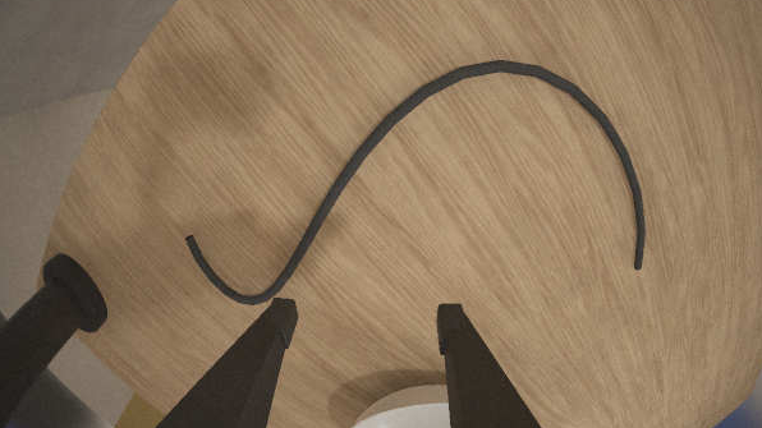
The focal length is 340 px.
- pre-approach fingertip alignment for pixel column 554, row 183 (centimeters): 10.7 right; 0.4 up
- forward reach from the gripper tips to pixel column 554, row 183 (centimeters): 10.1
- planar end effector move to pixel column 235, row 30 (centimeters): 8.1 left; 9.6 up
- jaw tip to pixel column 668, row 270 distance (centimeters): 27.7
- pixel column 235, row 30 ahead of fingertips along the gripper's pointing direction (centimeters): 10.3
